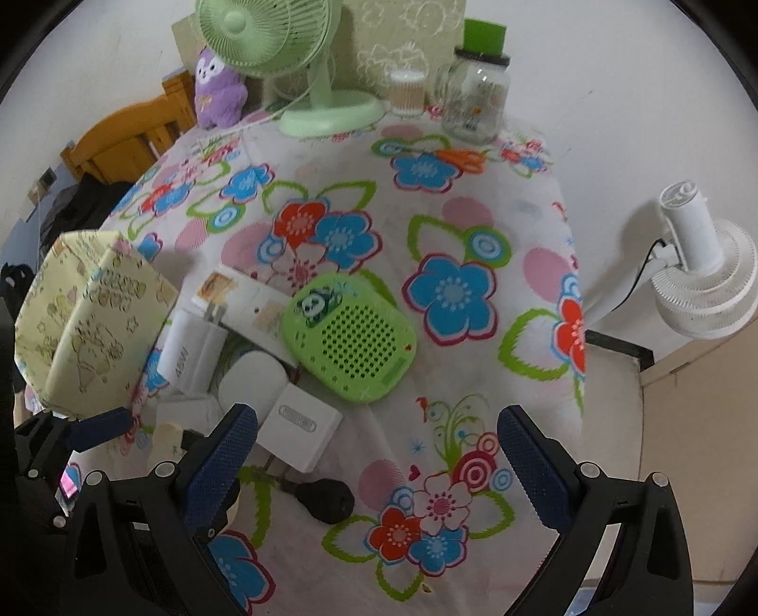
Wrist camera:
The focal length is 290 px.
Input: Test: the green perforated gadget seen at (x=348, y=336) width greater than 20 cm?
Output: no
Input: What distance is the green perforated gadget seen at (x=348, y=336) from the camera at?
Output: approx. 19.8 cm
